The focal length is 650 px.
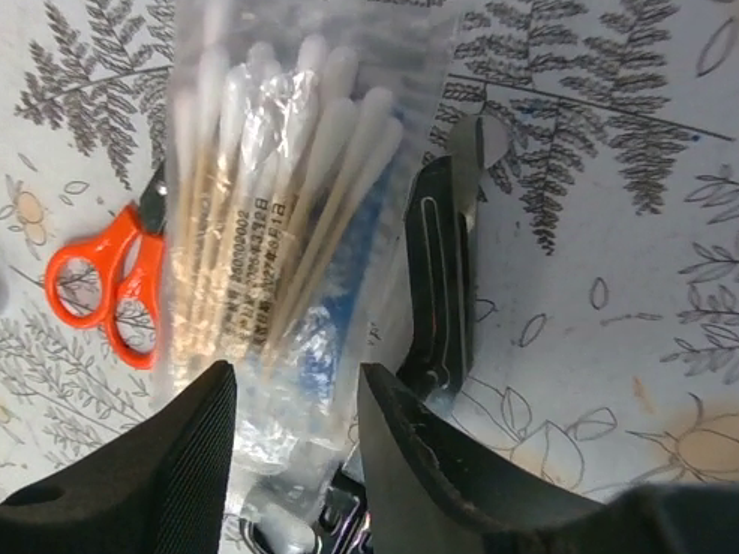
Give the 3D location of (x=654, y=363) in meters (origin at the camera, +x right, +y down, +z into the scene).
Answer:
(0.054, 0.017, 0.130)

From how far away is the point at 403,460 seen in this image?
8.8 cm

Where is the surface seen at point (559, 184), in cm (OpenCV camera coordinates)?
(3.5, -1.7, 12.4)

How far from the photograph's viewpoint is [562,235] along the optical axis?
0.127 meters

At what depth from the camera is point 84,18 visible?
0.149 m

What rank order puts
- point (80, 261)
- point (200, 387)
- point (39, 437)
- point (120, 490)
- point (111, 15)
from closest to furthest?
point (120, 490) < point (200, 387) < point (111, 15) < point (80, 261) < point (39, 437)

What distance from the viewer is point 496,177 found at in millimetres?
128

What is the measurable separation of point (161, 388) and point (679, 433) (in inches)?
4.96

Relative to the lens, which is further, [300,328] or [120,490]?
[300,328]

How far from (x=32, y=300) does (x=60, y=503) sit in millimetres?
151

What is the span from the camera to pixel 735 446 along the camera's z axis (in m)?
0.130

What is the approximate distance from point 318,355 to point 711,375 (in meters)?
0.080

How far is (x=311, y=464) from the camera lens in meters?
0.171

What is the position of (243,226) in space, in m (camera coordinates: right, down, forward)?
(-0.028, -0.011, 0.142)

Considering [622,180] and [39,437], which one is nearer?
[622,180]

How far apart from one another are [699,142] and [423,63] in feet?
0.161

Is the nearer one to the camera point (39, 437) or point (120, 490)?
point (120, 490)

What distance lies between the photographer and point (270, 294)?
0.148 metres

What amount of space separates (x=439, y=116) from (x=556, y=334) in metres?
0.050

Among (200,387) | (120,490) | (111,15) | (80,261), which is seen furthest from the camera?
(80,261)

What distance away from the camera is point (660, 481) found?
139 millimetres

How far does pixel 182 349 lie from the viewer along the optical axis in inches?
6.32

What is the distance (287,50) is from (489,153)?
0.046 meters
